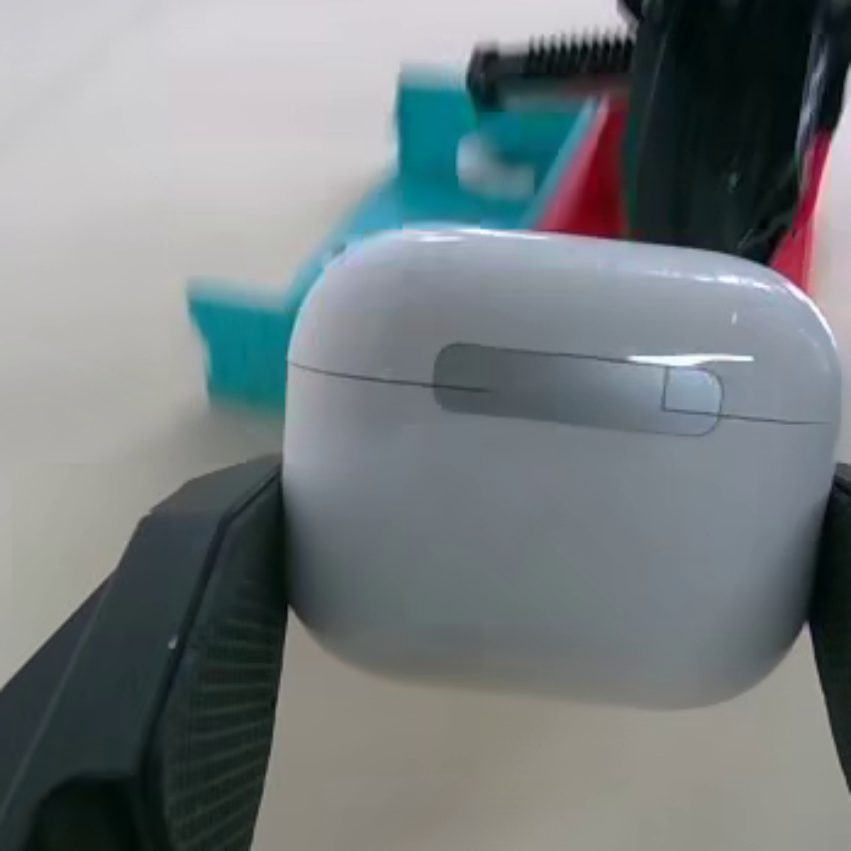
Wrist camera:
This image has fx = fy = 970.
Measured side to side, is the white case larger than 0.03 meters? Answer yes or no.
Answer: yes
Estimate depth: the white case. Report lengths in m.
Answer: 0.088 meters
